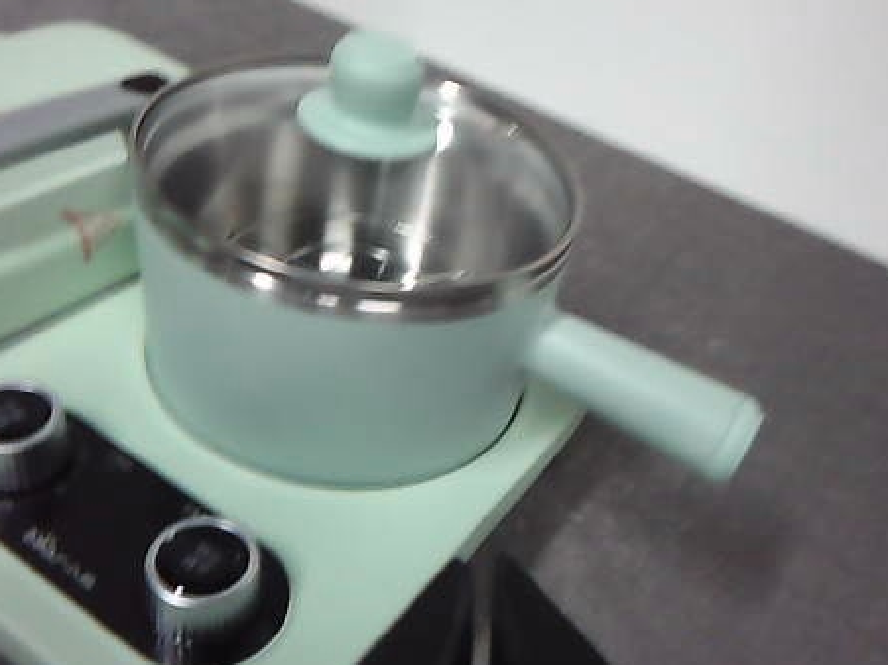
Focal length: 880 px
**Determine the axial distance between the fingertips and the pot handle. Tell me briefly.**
Around 17.1 centimeters to go.

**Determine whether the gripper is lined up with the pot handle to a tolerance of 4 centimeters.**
no

